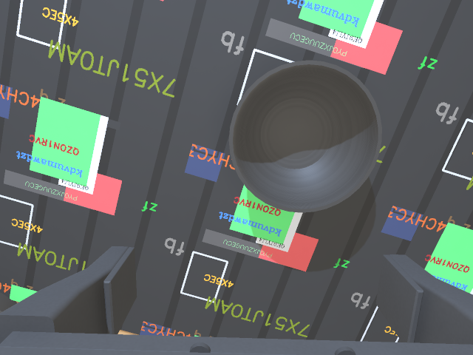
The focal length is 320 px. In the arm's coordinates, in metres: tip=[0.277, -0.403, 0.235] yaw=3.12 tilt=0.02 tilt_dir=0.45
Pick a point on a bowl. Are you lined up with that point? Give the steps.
Bowl: pixel (305, 136)
Where the gripper would land: (249, 181)
Gap right in the image: about 0.050 m
Gap up in the image: about 0.035 m
Image right, in the arm's axes = (cos(yaw), sin(yaw)) = (cos(3.12), sin(3.12)) = (-1.000, 0.022)
Image up, in the arm's axes = (-sin(yaw), cos(yaw)) = (-0.022, -1.000)
Move = gap right * image right + gap up * image up = 0.050 * (-1.000, 0.022) + 0.035 * (-0.022, -1.000) = (-0.051, -0.034) m
Target = tip + move = (0.277, -0.403) + (-0.051, -0.034) = (0.226, -0.437) m
Distance to move = sqrt((-0.051)^2 + (-0.034)^2) = 0.061 m
Lined up (within 0.02 m)? 0.061 >= 0.02, so no
